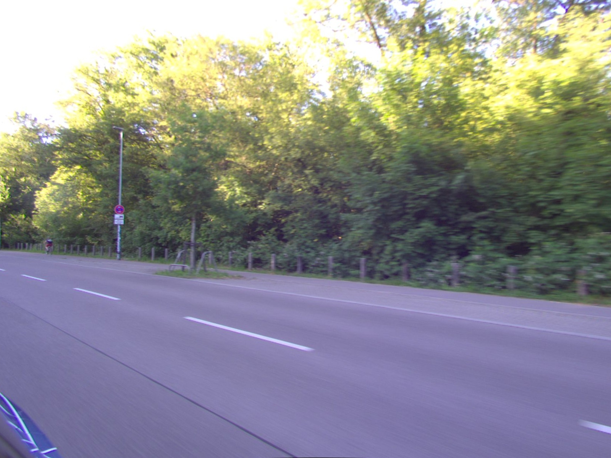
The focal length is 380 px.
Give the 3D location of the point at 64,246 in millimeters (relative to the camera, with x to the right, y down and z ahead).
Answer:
(-22754, 1652, 37040)

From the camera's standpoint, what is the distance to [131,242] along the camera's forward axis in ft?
94.8

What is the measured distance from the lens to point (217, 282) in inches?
494

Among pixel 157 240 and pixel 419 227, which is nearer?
pixel 419 227

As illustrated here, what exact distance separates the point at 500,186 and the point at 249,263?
36.3 ft

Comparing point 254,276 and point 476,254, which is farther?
point 254,276

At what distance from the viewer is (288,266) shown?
54.2 feet

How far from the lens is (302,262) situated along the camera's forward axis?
15.8m

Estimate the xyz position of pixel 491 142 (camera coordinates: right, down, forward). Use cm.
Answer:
(634, -287, 1273)

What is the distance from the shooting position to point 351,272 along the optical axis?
1341 centimetres

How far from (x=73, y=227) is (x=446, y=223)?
32.6m

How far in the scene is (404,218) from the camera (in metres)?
12.5

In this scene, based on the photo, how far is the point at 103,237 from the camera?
36324 mm

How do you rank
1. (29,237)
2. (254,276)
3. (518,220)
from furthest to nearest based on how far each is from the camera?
(29,237) > (254,276) > (518,220)

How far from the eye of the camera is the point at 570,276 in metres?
9.17

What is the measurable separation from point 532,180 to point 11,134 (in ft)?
197

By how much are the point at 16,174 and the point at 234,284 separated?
54277mm

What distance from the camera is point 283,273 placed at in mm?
16234

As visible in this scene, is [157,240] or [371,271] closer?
[371,271]

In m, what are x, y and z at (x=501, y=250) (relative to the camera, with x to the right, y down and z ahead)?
(5.97, 0.64, 11.34)

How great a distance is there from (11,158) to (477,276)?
58506mm

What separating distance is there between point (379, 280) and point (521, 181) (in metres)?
5.68

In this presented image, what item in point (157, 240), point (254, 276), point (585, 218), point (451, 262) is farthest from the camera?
point (157, 240)
